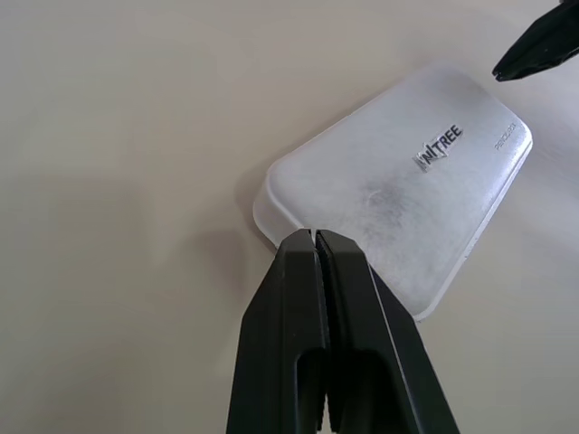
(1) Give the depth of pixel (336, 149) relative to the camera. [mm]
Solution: It's 138 mm away.
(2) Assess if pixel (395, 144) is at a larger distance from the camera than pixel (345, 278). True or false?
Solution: true
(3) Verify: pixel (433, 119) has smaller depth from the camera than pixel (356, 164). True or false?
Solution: false
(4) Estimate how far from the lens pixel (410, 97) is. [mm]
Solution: Its depth is about 172 mm.
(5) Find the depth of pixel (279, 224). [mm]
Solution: About 124 mm from the camera.
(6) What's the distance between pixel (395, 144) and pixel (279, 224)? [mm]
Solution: I get 64 mm.
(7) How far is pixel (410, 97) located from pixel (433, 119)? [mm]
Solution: 16 mm
